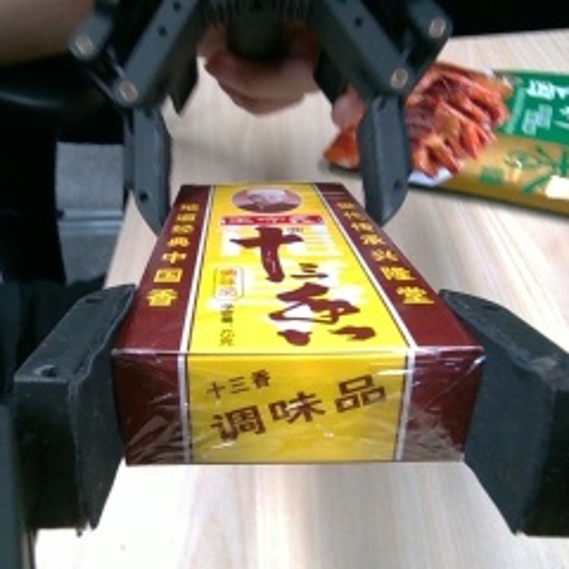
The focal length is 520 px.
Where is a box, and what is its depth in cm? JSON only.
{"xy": [299, 356], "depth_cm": 7.8}
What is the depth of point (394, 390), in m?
0.08
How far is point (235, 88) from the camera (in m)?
0.23
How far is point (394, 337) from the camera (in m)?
0.08
